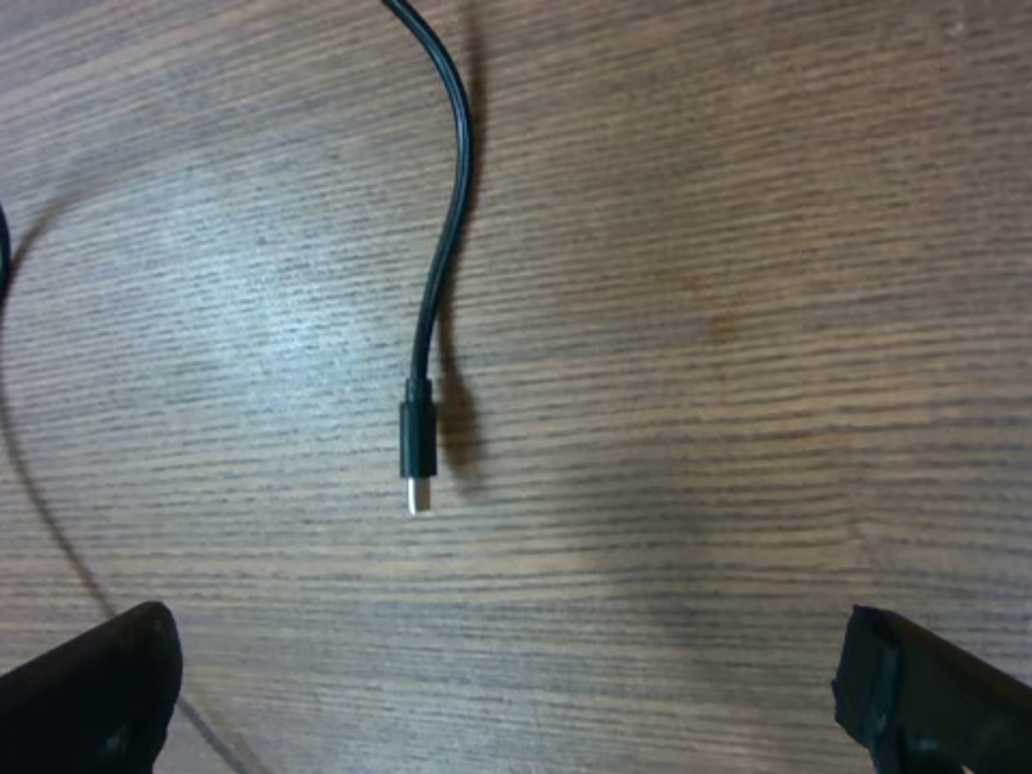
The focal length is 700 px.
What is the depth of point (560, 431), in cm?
14.5
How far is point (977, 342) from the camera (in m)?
0.120
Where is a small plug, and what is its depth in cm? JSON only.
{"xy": [420, 409], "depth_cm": 14.8}
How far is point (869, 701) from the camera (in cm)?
8.9
